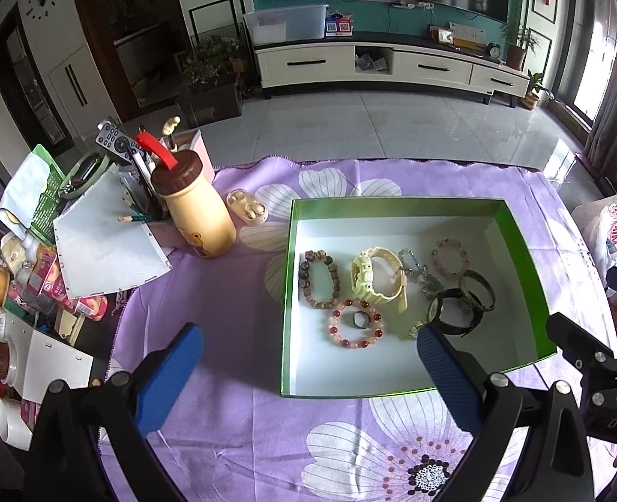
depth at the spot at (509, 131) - 125.4 cm.
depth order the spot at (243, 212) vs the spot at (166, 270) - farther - The spot at (243, 212).
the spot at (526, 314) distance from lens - 22.2 cm.
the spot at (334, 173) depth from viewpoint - 41.8 cm.
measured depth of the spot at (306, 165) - 43.3 cm.
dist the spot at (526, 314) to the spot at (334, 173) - 35.1 cm.
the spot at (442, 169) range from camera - 40.9 cm.
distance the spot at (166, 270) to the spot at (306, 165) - 27.8 cm.
